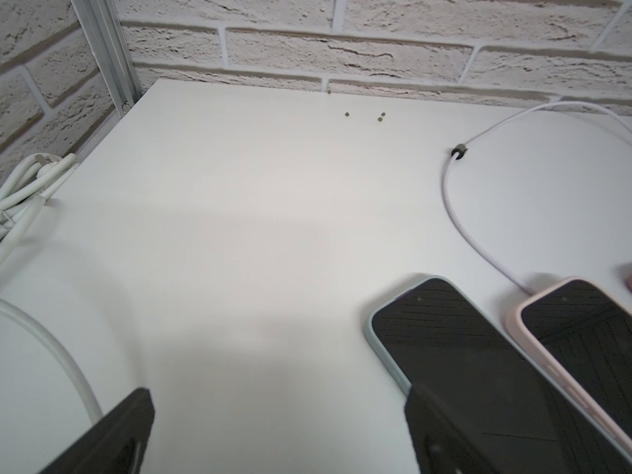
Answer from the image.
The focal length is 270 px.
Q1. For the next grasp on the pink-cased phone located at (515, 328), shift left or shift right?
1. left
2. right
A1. 2. right

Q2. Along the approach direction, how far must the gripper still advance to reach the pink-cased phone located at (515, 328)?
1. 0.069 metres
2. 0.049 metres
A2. 1. 0.069 metres

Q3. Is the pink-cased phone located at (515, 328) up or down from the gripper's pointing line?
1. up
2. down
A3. 2. down

